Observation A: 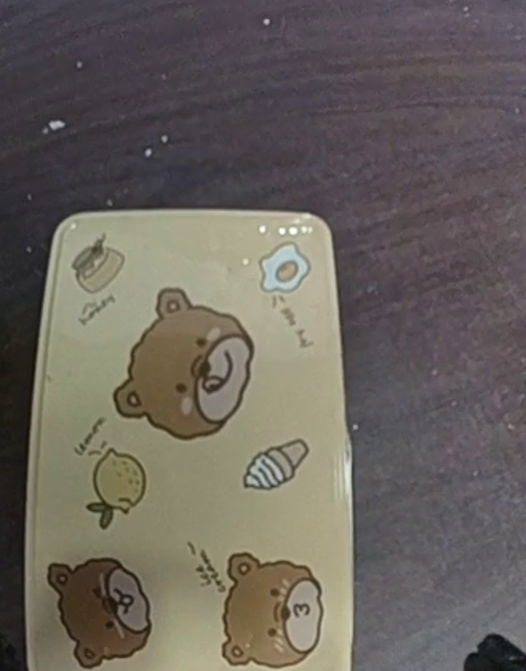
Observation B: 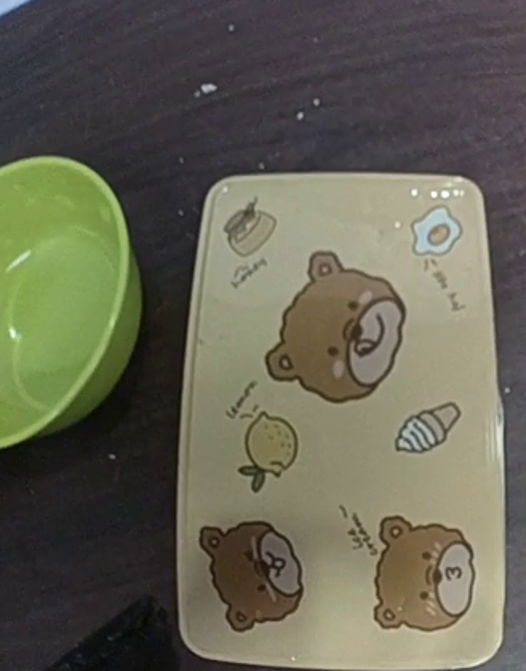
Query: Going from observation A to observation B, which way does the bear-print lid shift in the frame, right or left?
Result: right
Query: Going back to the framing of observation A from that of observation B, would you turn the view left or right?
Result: right
